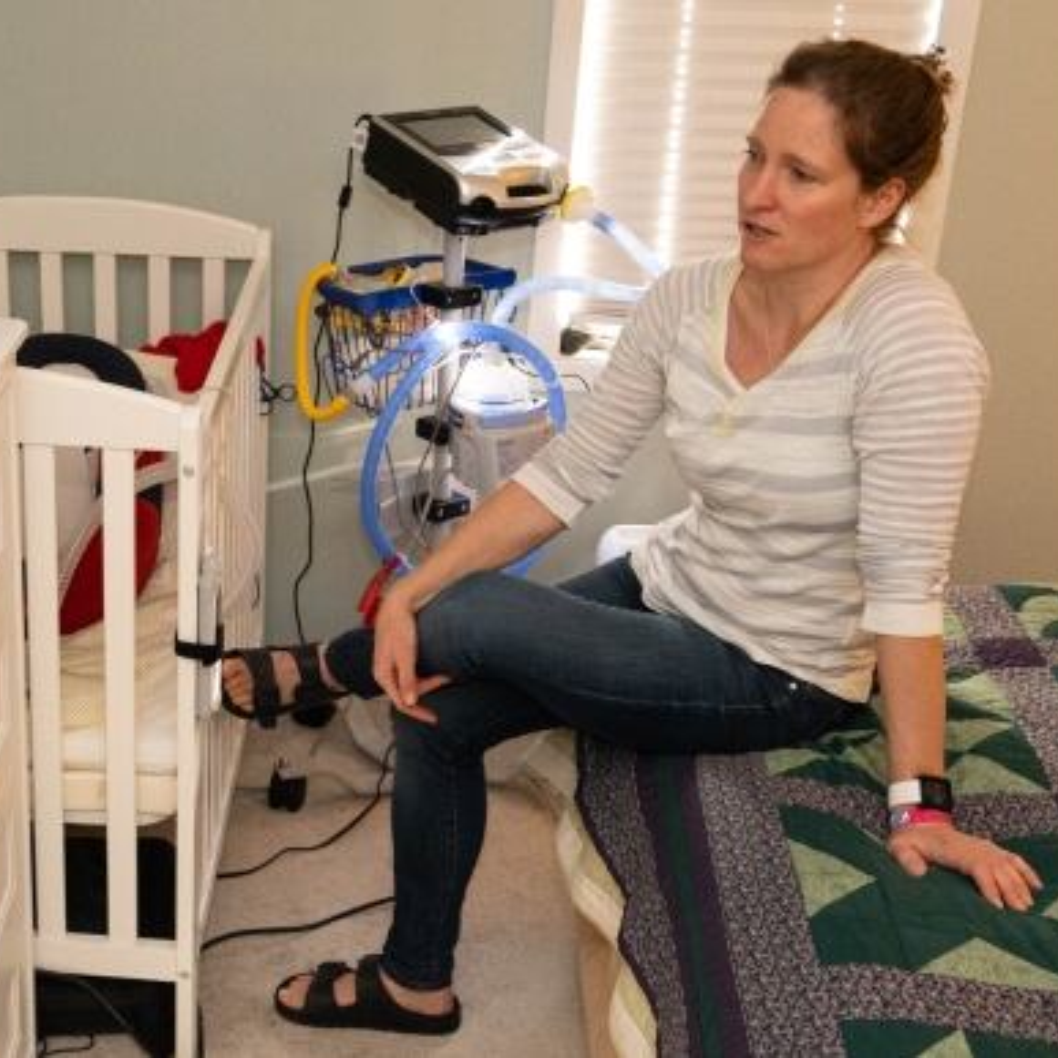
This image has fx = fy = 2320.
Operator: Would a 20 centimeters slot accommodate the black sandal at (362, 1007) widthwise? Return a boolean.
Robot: true
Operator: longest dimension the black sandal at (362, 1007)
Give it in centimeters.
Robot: approximately 25 centimeters
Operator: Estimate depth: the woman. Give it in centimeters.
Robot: approximately 270 centimeters
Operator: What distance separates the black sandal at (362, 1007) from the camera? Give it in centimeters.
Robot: approximately 312 centimeters
